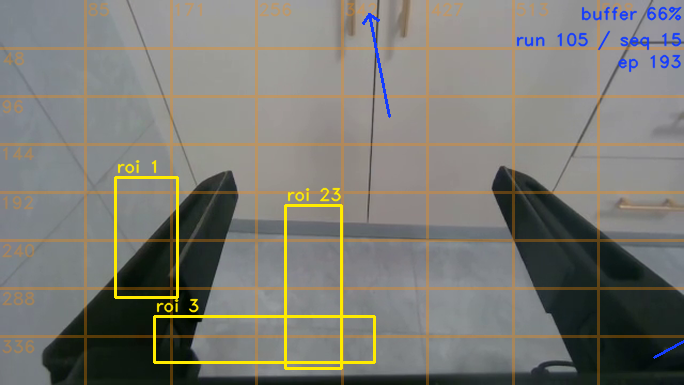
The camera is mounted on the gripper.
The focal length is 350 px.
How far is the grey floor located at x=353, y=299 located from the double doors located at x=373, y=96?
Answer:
That's roughly 50 centimetres.
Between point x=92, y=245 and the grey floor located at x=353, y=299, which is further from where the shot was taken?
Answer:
The more distant is the grey floor located at x=353, y=299.
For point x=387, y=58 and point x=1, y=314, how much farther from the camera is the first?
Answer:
21 centimetres behind.
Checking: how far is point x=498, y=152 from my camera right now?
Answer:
Around 73 centimetres.
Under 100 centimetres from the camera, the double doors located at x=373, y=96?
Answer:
Yep.
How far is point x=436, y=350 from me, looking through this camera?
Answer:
Around 79 centimetres.
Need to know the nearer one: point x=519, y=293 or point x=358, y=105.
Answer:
Point x=358, y=105, by the look of it.
